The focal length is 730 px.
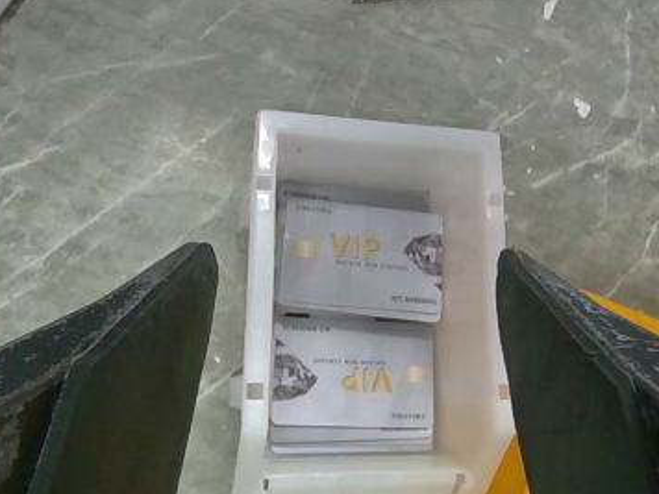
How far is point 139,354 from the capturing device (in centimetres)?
10.6

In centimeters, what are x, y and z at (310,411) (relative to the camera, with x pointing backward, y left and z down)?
(-37.7, 0.9, 8.2)

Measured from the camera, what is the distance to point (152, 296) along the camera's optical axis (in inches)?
4.45

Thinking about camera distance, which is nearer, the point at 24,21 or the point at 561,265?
the point at 24,21

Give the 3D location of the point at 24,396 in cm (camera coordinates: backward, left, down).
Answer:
(-7.6, 3.1, 1.5)

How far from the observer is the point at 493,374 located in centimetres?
33.0

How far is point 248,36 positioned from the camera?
41.8 centimetres

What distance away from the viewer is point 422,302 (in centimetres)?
38.1

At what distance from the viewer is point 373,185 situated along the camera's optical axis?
1.278ft

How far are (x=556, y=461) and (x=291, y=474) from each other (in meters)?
0.240

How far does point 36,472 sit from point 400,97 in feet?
1.249

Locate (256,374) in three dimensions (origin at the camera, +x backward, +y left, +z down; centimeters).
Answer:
(-30.6, 3.0, 5.2)

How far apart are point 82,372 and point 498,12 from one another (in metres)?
0.431

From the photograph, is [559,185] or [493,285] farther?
[559,185]

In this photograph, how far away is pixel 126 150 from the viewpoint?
39.1cm

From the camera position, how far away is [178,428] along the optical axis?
0.129 m

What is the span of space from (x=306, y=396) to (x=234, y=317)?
0.055 m

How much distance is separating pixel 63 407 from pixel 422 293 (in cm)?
31.0

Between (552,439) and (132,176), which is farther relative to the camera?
(132,176)

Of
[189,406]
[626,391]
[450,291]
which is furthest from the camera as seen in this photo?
[450,291]

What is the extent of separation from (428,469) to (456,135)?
0.522ft

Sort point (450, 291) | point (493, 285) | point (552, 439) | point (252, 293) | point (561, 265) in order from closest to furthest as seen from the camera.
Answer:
point (552, 439) < point (252, 293) < point (493, 285) < point (450, 291) < point (561, 265)

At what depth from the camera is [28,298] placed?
0.368 metres
